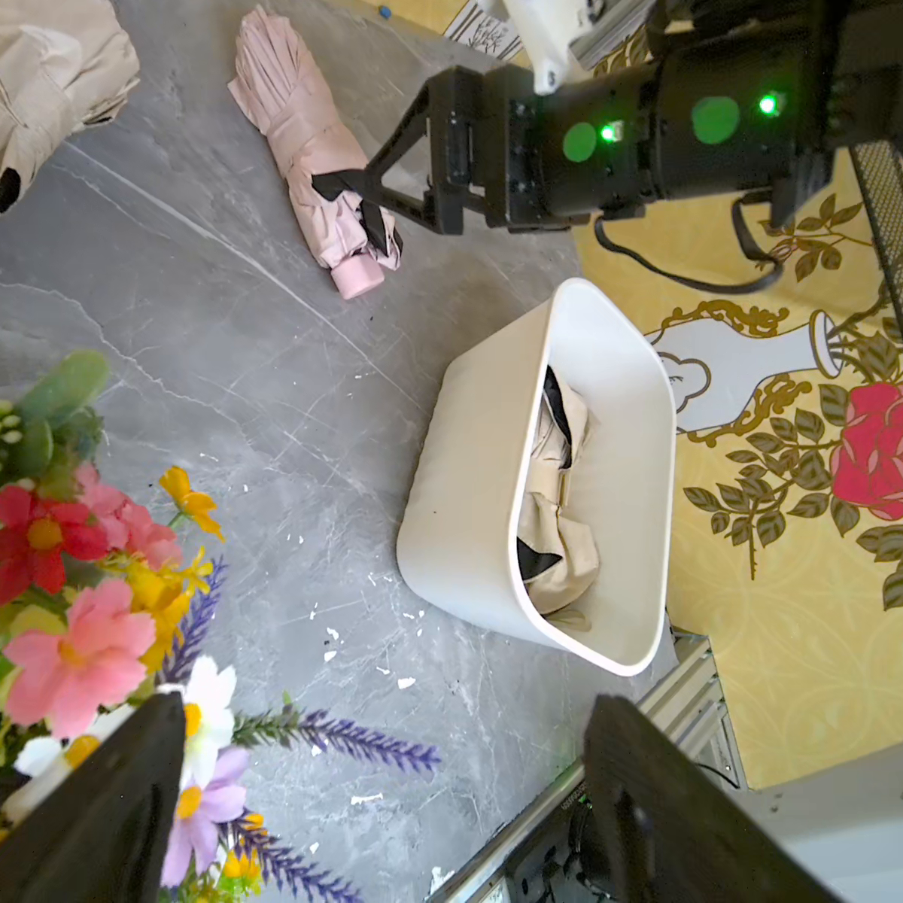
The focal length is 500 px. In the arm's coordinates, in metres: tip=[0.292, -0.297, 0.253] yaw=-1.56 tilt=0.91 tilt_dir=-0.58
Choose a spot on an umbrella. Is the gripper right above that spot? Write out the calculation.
Umbrella: pixel (282, 92)
Going straight down, the gripper lands at: (134, 623)
Error right in the picture ≈ 0.054 m
Error up in the picture ≈ 0.341 m
Picture right, in the arm's axes = (cos(yaw), sin(yaw)) = (cos(-1.56), sin(-1.56)) = (0.011, -1.000)
Picture up, in the arm's axes = (-sin(yaw), cos(yaw)) = (1.000, 0.011)
Move = error right × picture right + error up × picture up = 0.054 × (0.011, -1.000) + 0.341 × (1.000, 0.011) = (0.342, -0.050) m
Goal = tip + move = (0.292, -0.297) + (0.342, -0.050) = (0.634, -0.347) m
Distance to move = √(0.342² + (-0.050)²) = 0.346 m
Lined up (within 0.02 m)? 0.346 ≥ 0.02, so no
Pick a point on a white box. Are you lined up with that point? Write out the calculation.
White box: pixel (458, 528)
Going straight down, the gripper lands at: (134, 623)
Error right in the picture ≈ 0.176 m
Error up in the picture ≈ 0.052 m
Picture right, in the arm's axes = (cos(yaw), sin(yaw)) = (cos(-1.56), sin(-1.56)) = (0.011, -1.000)
Picture up, in the arm's axes = (-sin(yaw), cos(yaw)) = (1.000, 0.011)
Move = error right × picture right + error up × picture up = 0.176 × (0.011, -1.000) + 0.052 × (1.000, 0.011) = (0.054, -0.175) m
Goal = tip + move = (0.292, -0.297) + (0.054, -0.175) = (0.346, -0.472) m
Distance to move = √(0.054² + (-0.175)²) = 0.183 m
Lined up (within 0.02 m)? 0.183 ≥ 0.02, so no
